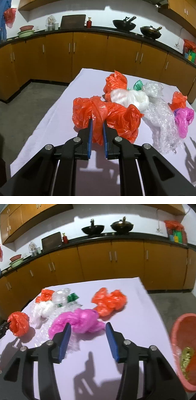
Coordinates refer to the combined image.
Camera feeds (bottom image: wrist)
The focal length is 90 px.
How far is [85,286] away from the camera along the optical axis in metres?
0.46

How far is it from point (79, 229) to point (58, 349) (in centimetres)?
167.0

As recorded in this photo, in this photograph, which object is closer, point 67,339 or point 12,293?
point 67,339

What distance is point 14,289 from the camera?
103.7 centimetres

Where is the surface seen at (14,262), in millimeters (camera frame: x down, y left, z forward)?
(-804, 1621, 1123)

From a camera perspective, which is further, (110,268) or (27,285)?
(27,285)

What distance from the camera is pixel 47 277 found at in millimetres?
1123

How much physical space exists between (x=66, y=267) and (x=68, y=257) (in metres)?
0.13

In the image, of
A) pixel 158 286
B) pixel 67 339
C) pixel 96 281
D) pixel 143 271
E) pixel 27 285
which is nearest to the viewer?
pixel 67 339

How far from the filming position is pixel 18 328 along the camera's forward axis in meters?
0.18

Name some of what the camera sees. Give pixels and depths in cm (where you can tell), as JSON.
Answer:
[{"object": "white bag", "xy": [44, 308], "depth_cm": 26.0}, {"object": "table", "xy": [119, 370], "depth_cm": 14.3}, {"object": "green scrap", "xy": [72, 297], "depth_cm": 29.7}, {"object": "pink plastic bag", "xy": [78, 320], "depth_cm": 18.1}, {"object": "pink basket", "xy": [176, 336]}]

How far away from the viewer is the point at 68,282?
1.16 metres

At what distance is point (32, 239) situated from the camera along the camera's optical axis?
119.6 centimetres

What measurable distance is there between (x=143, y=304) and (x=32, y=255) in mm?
1894

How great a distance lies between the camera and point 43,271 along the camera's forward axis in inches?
42.03

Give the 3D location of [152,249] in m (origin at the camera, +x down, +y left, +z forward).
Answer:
(-0.601, -0.650, 0.810)

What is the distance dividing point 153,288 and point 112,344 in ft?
4.26

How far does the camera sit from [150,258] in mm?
880
